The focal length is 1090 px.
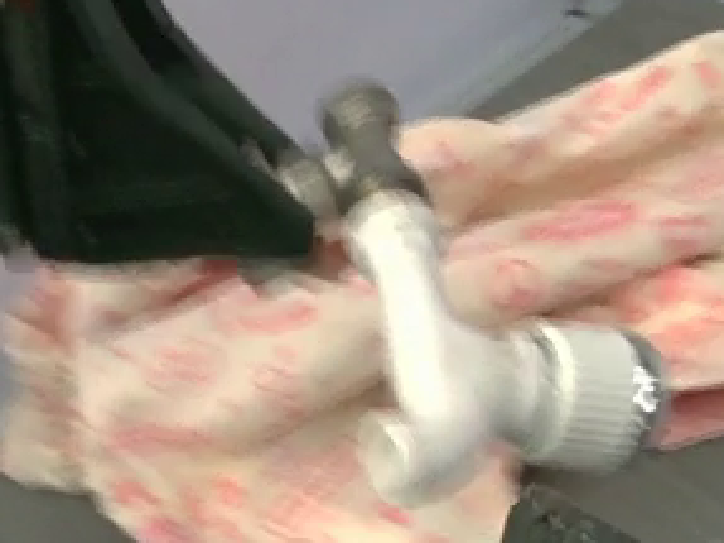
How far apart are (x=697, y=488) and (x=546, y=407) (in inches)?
12.56

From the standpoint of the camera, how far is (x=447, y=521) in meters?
0.58

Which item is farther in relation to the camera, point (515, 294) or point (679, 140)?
point (679, 140)

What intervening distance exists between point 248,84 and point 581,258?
14.01 inches

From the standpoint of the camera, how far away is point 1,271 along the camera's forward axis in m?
0.83

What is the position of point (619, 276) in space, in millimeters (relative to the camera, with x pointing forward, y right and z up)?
(633, 140, -4)

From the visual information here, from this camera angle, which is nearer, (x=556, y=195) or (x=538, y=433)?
(x=538, y=433)

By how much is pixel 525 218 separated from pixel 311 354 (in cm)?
15.5

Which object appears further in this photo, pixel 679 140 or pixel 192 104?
pixel 679 140

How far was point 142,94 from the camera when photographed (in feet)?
1.02

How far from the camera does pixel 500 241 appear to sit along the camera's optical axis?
651 millimetres

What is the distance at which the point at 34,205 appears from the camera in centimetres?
32.1

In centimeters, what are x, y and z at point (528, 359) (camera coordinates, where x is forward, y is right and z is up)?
(27.7, 4.0, -2.2)

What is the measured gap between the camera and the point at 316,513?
61.9 cm

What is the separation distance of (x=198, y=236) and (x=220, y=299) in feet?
1.12

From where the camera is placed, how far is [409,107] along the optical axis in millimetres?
967

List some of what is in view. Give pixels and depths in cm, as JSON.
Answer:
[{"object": "faucet", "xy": [435, 349], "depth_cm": 27.7}]

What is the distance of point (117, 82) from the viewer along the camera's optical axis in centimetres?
31.1
